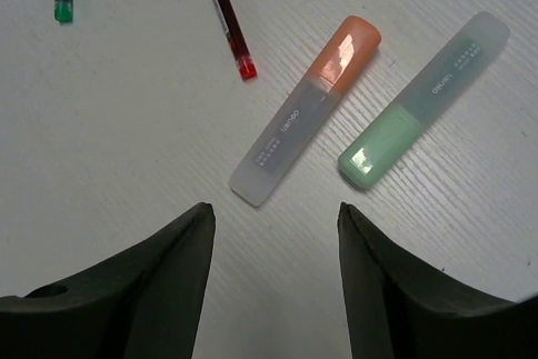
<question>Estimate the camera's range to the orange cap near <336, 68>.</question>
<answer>9.3 in</answer>
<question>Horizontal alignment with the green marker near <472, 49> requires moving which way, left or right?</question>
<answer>right</answer>
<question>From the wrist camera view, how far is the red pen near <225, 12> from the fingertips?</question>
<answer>6.2 in</answer>
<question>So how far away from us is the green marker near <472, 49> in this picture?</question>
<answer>9.1 in</answer>
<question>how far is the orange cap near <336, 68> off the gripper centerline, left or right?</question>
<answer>1.1 in to the right</answer>
